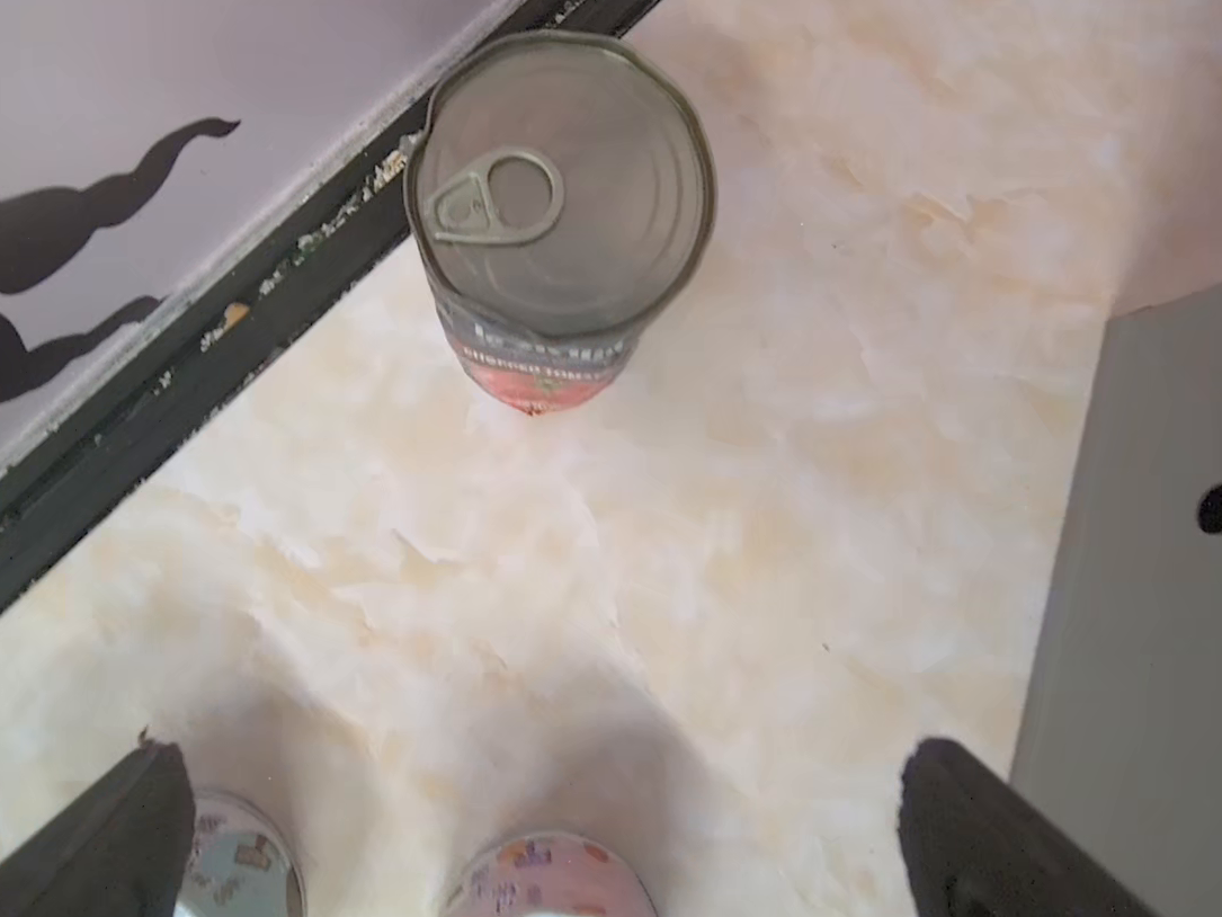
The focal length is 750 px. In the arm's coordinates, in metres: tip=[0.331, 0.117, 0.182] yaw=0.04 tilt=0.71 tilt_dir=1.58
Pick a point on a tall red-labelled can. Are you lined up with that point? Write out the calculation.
Tall red-labelled can: at (562, 208)
Going straight down, the gripper lands at: (516, 649)
Gap right in the picture ≈ 0.009 m
Gap up in the picture ≈ 0.103 m
Picture right, in the arm's axes = (cos(yaw), sin(yaw)) = (cos(0.04), sin(0.04)) = (0.999, 0.040)
Picture up, in the arm's axes = (-sin(yaw), cos(yaw)) = (-0.040, 0.999)
Move = gap right * picture right + gap up * picture up = 0.009 * (0.999, 0.040) + 0.103 * (-0.040, 0.999) = (0.005, 0.103) m
Target = tip + move = (0.331, 0.117) + (0.005, 0.103) = (0.336, 0.220) m
Length of the move = sqrt(0.005^2 + 0.103^2) = 0.103 m
Lined up (within 0.02 m)? 0.103 >= 0.02, so no
